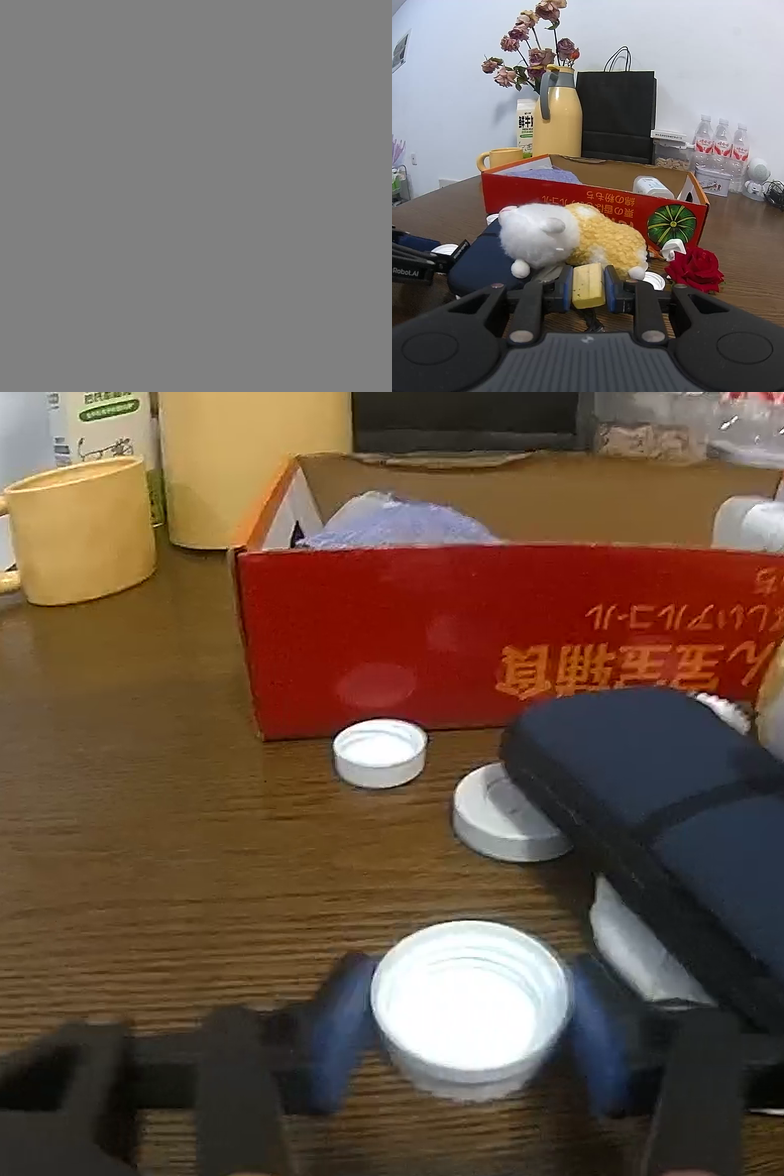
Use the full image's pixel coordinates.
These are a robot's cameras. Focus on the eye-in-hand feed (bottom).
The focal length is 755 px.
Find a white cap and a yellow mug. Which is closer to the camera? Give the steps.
White cap: at (472, 1013), depth: about 12.7 cm
Yellow mug: at (74, 533), depth: about 38.7 cm
Compare the depths: 12.7 < 38.7
Answer: white cap
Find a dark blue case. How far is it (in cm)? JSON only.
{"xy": [730, 861], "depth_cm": 15.5}
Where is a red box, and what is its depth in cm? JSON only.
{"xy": [477, 639], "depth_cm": 25.2}
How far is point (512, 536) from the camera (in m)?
0.458
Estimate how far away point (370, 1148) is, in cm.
13.8
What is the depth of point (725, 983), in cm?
14.1
